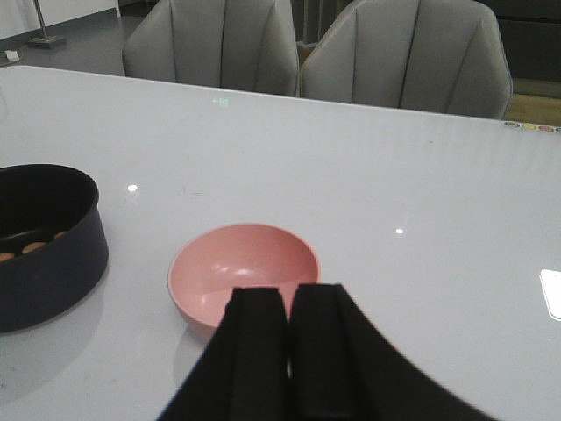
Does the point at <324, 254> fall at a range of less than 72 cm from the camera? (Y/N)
Y
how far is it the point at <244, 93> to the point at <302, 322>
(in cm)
86.2 cm
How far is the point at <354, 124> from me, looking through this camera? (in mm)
791 mm
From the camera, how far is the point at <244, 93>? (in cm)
91.7 cm
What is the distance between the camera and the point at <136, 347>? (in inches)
15.0 in
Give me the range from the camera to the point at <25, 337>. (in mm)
390 mm
